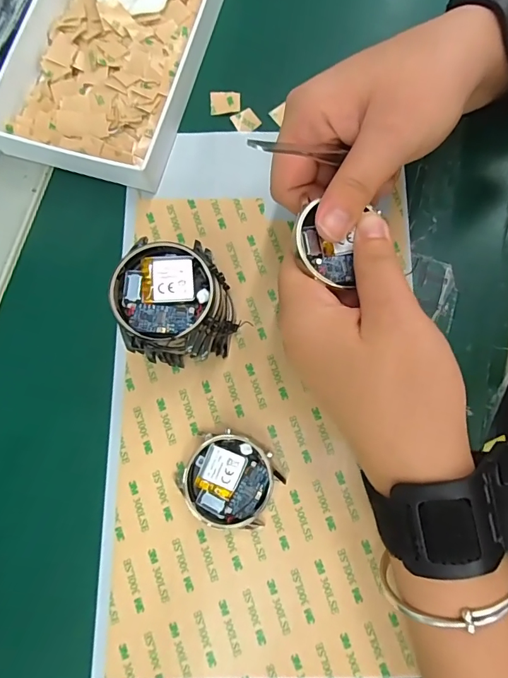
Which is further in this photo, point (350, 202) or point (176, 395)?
point (176, 395)

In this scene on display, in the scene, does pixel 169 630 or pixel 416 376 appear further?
pixel 169 630

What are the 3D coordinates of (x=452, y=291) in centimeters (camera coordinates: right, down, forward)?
(11.7, -2.8, 23.8)

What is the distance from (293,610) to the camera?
0.222 metres

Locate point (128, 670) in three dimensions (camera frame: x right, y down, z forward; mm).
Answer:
(-59, 161, 225)

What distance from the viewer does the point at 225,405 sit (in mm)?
242

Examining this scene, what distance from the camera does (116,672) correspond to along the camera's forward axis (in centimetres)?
22.6

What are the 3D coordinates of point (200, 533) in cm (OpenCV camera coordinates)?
(-2.6, 10.1, 23.2)

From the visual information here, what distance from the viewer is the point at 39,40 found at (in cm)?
27.3

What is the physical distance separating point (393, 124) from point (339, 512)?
18.8cm

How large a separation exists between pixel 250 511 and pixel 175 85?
0.255 m

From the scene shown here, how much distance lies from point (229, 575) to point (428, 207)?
0.765ft

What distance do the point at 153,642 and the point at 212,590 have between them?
37 millimetres

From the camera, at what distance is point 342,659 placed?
21.5cm

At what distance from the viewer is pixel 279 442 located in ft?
0.771

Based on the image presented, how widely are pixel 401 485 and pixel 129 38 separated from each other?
0.303 m

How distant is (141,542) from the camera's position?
234 millimetres

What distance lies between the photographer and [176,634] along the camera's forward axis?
225 mm

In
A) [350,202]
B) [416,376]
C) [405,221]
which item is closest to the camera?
[416,376]

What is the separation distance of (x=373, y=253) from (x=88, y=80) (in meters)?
0.217

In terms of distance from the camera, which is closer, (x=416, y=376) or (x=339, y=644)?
(x=416, y=376)

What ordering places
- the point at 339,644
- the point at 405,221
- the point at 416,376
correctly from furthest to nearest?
1. the point at 405,221
2. the point at 339,644
3. the point at 416,376

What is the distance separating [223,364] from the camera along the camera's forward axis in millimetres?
245
